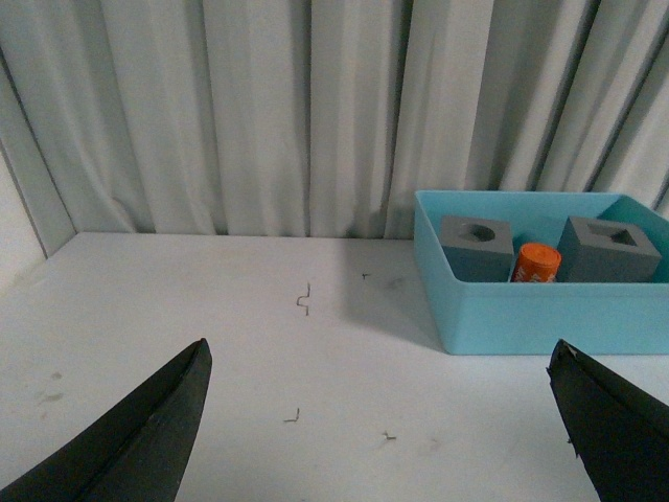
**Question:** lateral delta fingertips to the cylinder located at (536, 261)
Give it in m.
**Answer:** 0.229 m to the right

